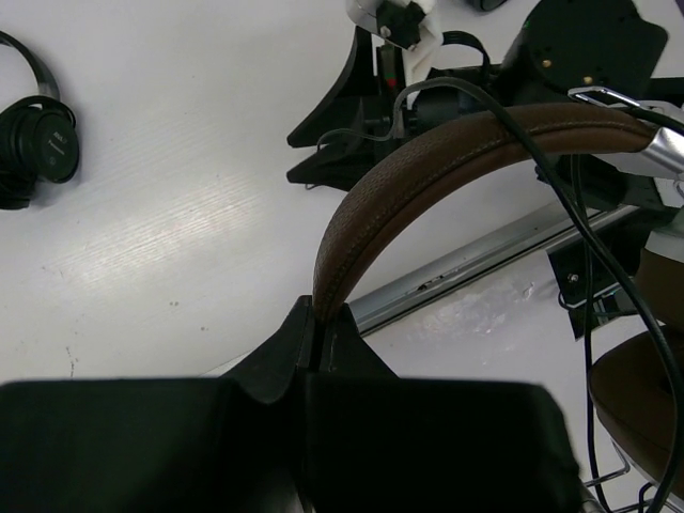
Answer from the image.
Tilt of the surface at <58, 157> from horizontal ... 79 deg
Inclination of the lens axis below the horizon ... 80 deg
